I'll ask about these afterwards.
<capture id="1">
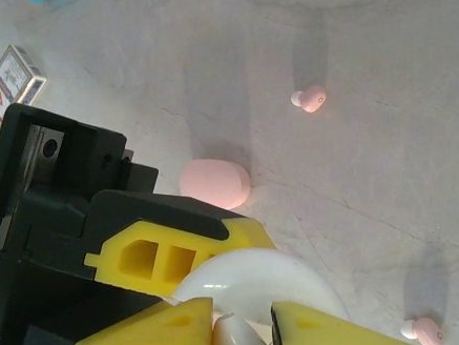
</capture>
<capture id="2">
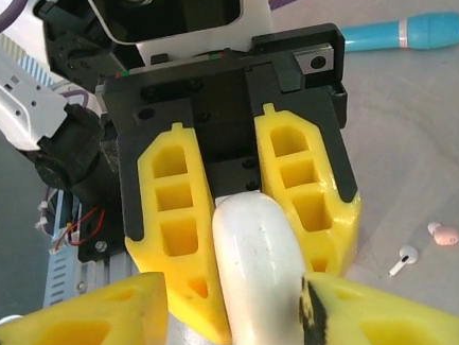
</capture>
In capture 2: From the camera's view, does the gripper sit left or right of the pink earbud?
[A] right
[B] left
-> B
